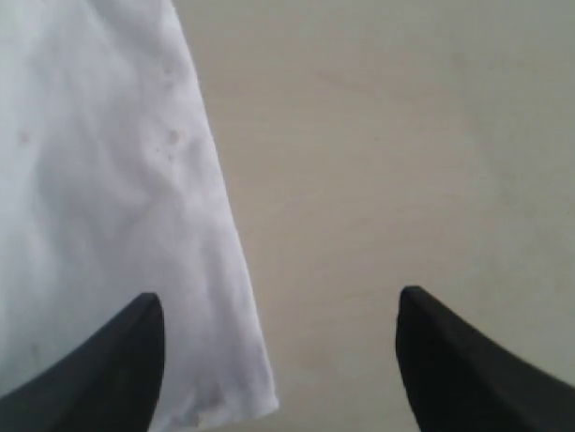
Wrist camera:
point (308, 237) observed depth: 177mm
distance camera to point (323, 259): 176mm
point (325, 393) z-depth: 162mm
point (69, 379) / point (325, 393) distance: 104mm
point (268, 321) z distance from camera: 167mm
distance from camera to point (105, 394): 78mm
